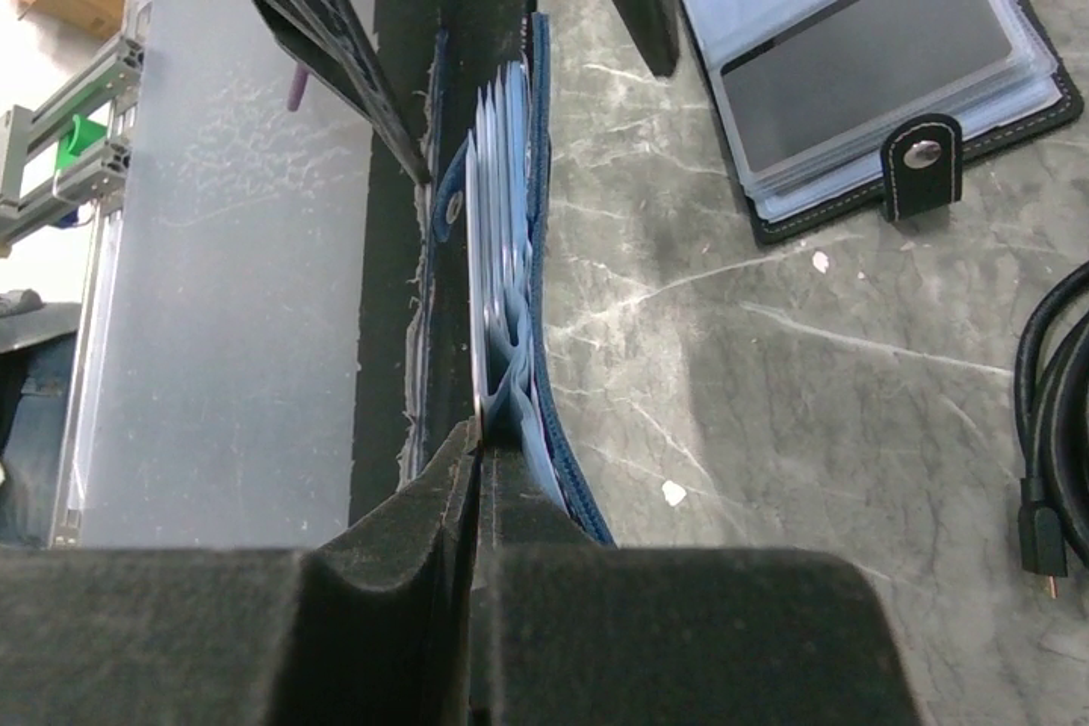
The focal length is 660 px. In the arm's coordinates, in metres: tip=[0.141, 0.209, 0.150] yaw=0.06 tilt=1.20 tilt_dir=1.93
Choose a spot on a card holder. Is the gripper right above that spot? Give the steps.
Card holder: at (908, 189)
Where the gripper would land: (712, 471)
Offset right in the image ≈ 0.081 m
Offset up in the image ≈ 0.085 m
Image right, in the arm's axes = (cos(yaw), sin(yaw)) = (cos(0.06), sin(0.06)) = (0.998, 0.060)
Image up, in the arm's axes = (-sin(yaw), cos(yaw)) = (-0.060, 0.998)
Move = offset right × image right + offset up × image up = 0.081 × (0.998, 0.060) + 0.085 × (-0.060, 0.998) = (0.076, 0.090) m
New position = tip + move = (0.141, 0.209) + (0.076, 0.090) = (0.217, 0.299) m
Length of the move = √(0.076² + 0.090²) = 0.118 m
Lined up (within 0.02 m)? 0.118 ≥ 0.02, so no
